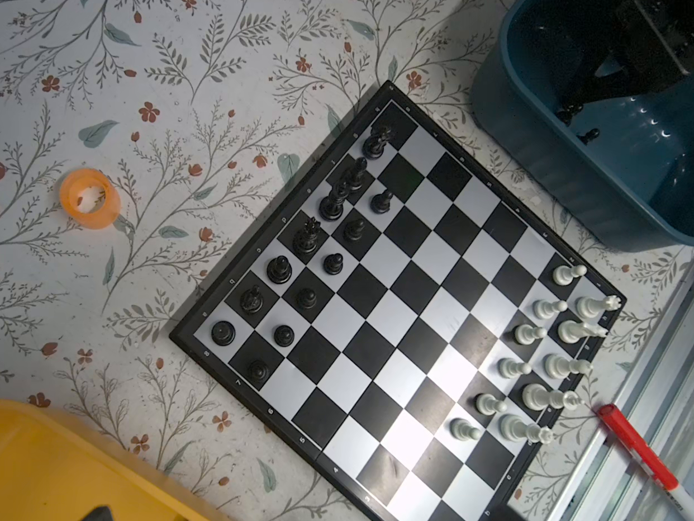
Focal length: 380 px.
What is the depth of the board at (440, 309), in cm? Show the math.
Actual size ~ 28.0 cm
Edge pixels: (305, 460), (530, 210)
Size in the image = sqrt((530 - 305)**2 + (460 - 210)**2) = 336 px
Depth = focal length * actual size / size in the image = 380 * 28.0 / 336 = 31.7 cm
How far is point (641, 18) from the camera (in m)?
0.258
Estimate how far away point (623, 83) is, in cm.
30.7
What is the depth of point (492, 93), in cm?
32.1
